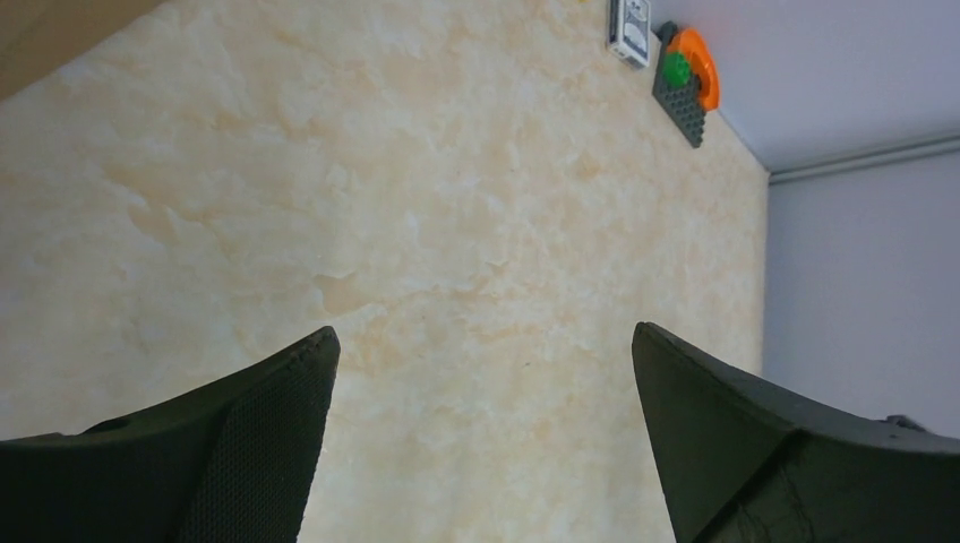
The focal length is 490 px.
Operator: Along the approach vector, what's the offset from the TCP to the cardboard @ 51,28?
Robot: The cardboard @ 51,28: 13.5 cm.
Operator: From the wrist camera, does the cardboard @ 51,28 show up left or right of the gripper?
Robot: left
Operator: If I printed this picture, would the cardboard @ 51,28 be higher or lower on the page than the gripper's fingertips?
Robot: In the picture, the cardboard @ 51,28 appears higher than the gripper's fingertips.
